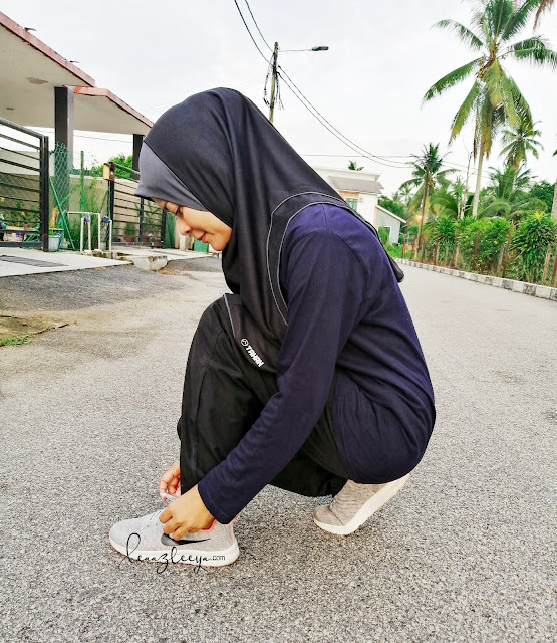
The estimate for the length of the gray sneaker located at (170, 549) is 0.3 m.
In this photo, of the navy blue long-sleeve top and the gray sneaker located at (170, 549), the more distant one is the gray sneaker.
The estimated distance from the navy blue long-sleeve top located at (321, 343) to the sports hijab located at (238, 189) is 0.3 m.
